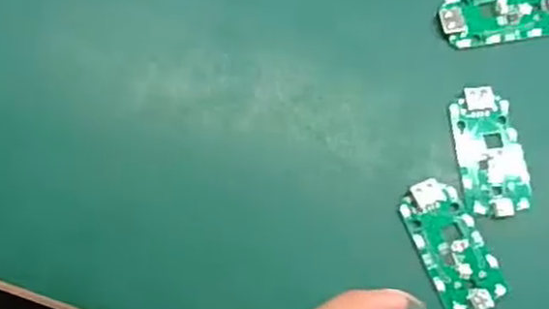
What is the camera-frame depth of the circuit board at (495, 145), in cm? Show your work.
Edge pixels: (476, 87), (502, 219)
Physical span across the view ≈ 6.6 cm
Span in the image = √((502 - 476)² + (219 - 87)²) = 135 px
Focal length ≈ 690 px
Depth = focal length × physical span / span in the image = 690 × 6.6 / 135 = 33.7 cm
